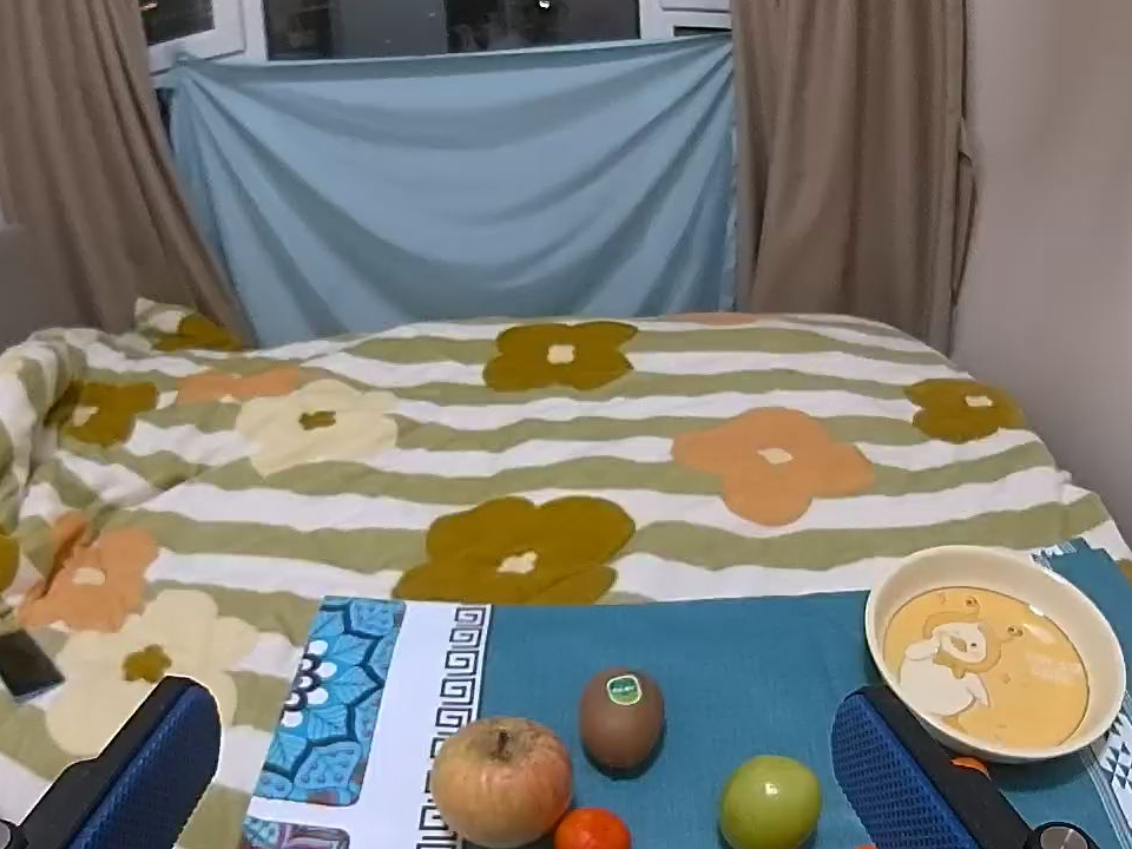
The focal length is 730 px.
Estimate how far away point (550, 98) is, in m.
1.469
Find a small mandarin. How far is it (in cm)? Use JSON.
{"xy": [594, 842], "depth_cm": 32.9}
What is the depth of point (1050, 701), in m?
0.382
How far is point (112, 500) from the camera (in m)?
0.992
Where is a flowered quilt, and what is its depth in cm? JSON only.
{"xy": [535, 465], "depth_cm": 103.2}
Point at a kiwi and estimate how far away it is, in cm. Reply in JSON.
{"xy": [620, 718], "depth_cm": 39.0}
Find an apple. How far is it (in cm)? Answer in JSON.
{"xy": [500, 780], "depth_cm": 33.0}
